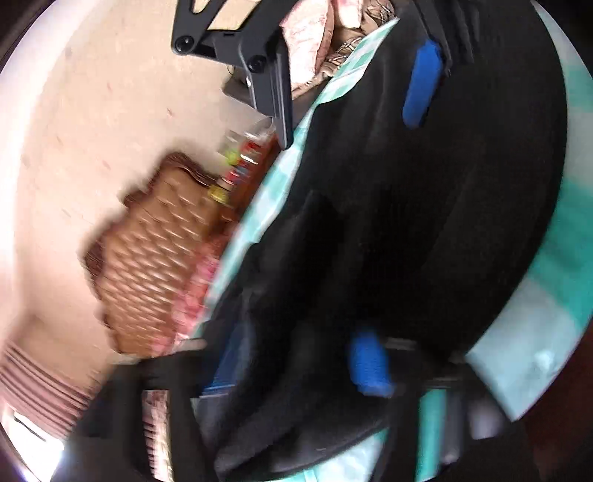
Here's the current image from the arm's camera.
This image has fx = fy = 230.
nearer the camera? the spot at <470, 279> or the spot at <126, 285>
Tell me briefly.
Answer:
The spot at <470, 279> is in front.
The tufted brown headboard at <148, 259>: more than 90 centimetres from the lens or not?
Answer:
yep
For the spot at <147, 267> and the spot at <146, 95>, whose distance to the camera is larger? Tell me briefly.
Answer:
The spot at <147, 267> lies farther out.
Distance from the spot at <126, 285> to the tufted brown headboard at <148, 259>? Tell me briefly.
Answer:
Around 34.6 centimetres, point to point.
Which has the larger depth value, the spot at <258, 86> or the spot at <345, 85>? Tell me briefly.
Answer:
The spot at <345, 85>.
